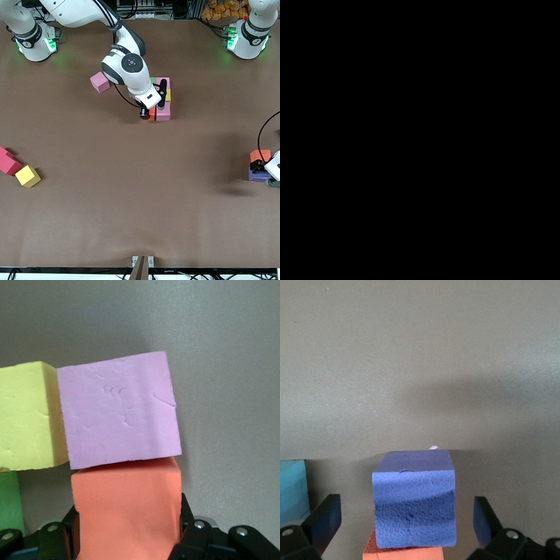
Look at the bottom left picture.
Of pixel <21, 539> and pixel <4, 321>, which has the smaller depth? Pixel <21, 539>.
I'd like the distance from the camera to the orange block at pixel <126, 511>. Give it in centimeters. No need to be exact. ~12 centimeters.
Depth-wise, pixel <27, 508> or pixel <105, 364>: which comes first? Pixel <105, 364>.
